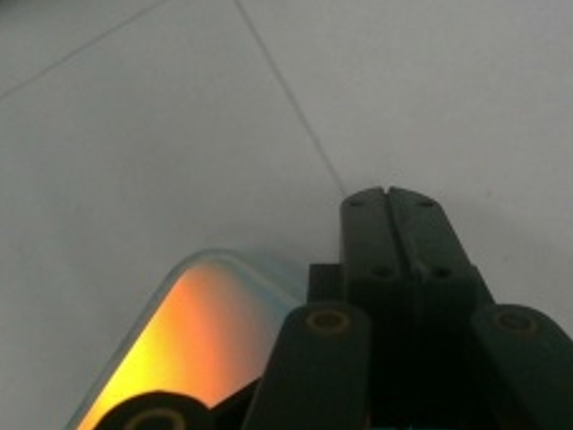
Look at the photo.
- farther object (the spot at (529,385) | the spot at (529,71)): The spot at (529,71)
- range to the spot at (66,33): 13.2 centimetres
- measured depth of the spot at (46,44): 13.3 centimetres
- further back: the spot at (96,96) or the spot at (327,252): The spot at (96,96)
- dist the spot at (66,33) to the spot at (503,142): 10.3 centimetres
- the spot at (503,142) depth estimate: 10.6 centimetres
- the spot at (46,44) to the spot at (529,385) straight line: 12.7 centimetres
